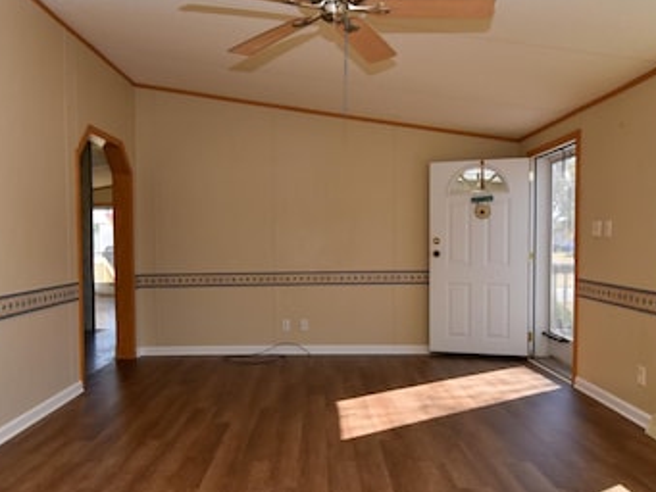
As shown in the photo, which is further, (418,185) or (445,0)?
(418,185)

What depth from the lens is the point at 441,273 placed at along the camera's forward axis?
18.6ft

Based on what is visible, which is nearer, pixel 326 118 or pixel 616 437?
pixel 616 437

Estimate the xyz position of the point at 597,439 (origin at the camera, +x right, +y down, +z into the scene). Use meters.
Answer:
(1.60, 1.15, 3.32)

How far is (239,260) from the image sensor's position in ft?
18.9

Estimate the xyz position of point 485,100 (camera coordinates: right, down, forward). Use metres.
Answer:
(1.27, -1.17, 4.62)

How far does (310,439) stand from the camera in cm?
328

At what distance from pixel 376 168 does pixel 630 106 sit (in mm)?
2520

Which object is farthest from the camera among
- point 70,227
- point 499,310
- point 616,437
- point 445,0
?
point 499,310

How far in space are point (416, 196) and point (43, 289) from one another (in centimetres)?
369

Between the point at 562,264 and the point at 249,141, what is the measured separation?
10.8 feet

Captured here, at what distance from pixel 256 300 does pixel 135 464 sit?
9.81ft

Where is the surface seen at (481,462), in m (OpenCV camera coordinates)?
(0.82, 1.16, 2.95)

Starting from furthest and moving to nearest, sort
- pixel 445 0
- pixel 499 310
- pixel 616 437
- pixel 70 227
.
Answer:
pixel 499 310 > pixel 70 227 > pixel 616 437 > pixel 445 0

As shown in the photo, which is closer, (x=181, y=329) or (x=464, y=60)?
(x=464, y=60)

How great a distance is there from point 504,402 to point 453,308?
5.43ft

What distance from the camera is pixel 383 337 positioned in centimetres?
586

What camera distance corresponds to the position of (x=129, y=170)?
215 inches

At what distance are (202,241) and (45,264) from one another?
213 centimetres

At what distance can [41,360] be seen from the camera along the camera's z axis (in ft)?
11.9

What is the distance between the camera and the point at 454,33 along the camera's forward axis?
3.32m

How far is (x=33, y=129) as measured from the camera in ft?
11.7

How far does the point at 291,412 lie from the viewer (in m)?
3.81
